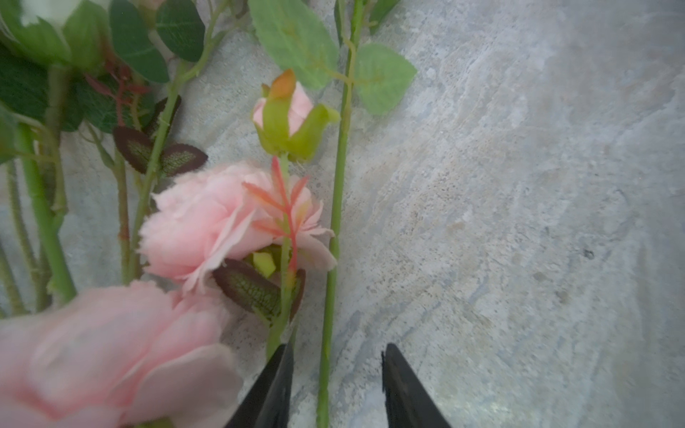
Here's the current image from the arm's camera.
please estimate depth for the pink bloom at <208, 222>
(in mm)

85

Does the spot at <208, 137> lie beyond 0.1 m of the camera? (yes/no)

Yes.

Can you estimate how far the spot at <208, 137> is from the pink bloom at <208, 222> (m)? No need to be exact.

0.09

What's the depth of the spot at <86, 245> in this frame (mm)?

139

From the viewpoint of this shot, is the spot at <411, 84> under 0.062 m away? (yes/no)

No.

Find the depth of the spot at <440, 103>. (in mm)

146

